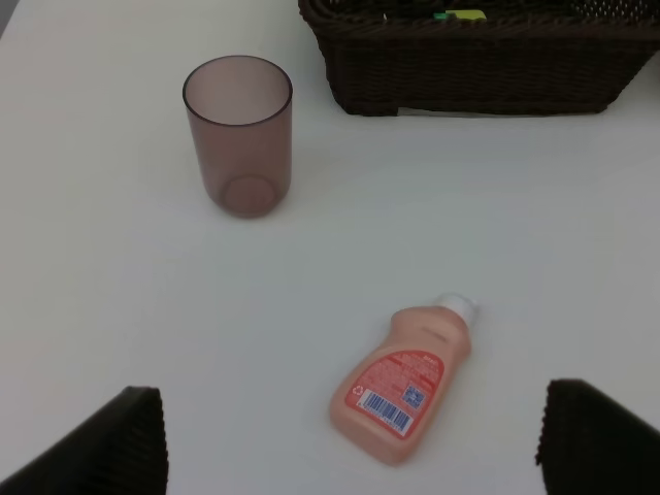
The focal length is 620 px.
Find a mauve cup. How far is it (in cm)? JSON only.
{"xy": [237, 97], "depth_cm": 44.0}
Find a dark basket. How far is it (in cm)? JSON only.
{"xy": [549, 57], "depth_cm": 47.5}
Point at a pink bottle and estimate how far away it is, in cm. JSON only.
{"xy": [386, 402], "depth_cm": 35.6}
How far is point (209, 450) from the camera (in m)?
0.37
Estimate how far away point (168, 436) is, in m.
0.37
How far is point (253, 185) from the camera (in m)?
0.43
